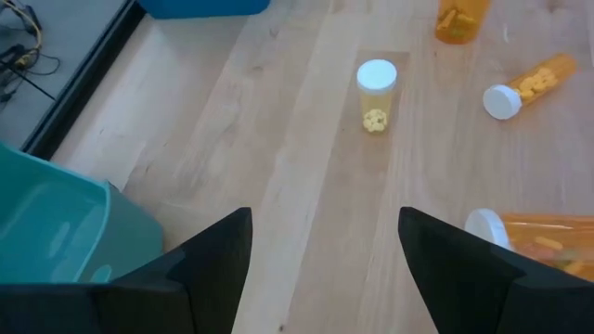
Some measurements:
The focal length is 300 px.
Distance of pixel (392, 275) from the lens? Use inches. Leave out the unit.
8.0
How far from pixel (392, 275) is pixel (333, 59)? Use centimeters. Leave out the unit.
20.5
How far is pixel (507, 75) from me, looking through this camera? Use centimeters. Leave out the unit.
24.9
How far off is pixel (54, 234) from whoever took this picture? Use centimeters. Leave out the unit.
27.8
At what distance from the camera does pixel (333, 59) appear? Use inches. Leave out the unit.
11.7
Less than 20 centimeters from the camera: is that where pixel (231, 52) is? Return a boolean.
false
